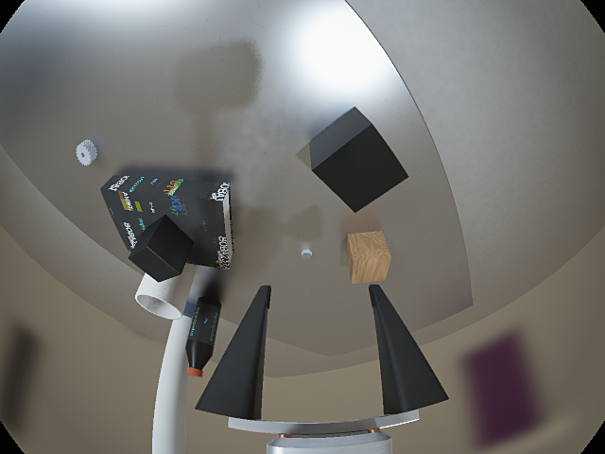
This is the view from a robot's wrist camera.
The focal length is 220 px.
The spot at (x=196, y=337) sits 13.6 inches from the camera.
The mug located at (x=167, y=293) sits 10.6 inches from the camera.
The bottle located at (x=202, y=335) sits 13.9 inches from the camera.
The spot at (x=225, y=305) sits 17.2 inches from the camera.
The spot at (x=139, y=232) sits 9.6 inches from the camera.
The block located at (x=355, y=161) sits 6.2 inches from the camera.
